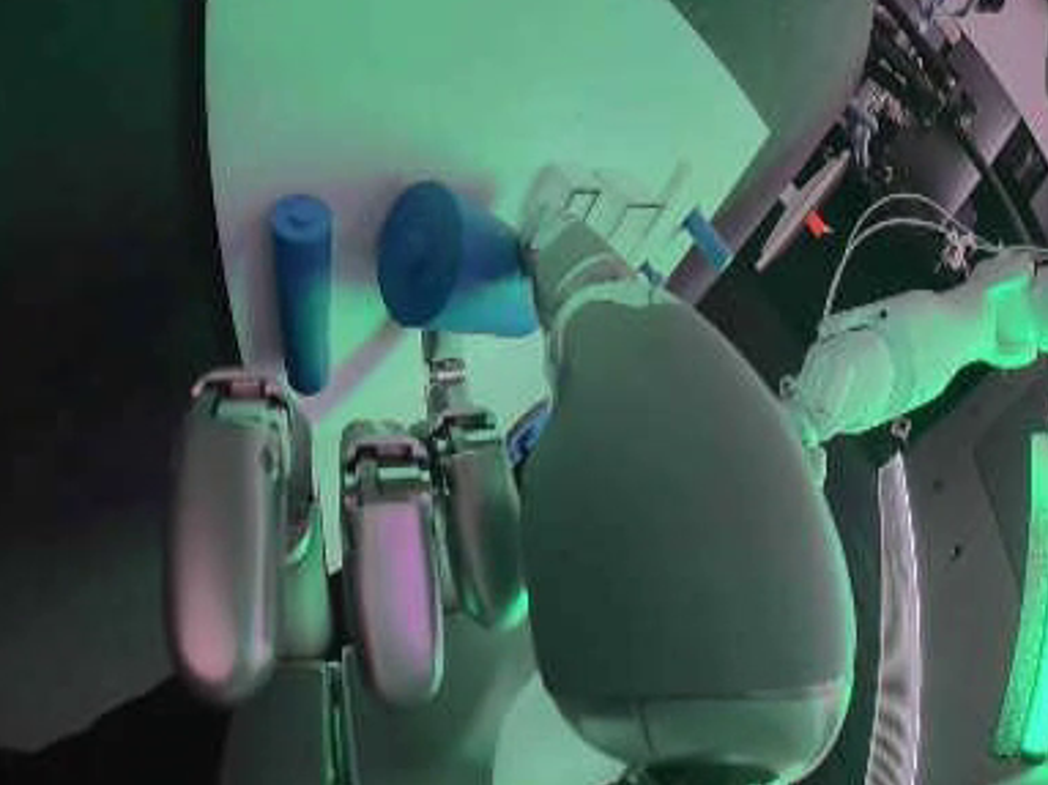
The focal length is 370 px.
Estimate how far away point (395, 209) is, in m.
0.100
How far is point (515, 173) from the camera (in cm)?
12.1
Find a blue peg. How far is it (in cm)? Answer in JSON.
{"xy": [296, 285], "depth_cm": 7.4}
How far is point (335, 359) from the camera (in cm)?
12.4
